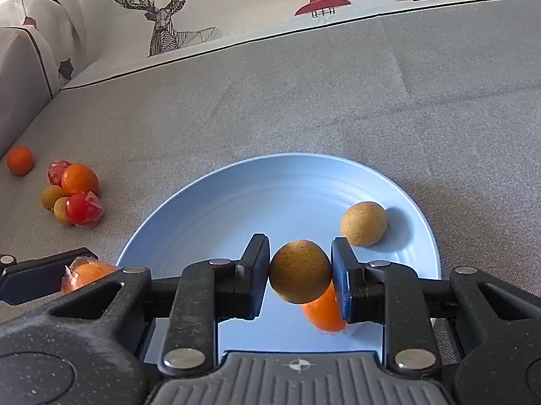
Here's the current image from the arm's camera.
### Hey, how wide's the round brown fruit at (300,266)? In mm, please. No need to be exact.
21

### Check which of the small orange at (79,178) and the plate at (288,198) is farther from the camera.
small orange

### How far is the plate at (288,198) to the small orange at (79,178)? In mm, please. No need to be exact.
200

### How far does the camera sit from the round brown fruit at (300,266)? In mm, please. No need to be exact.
126

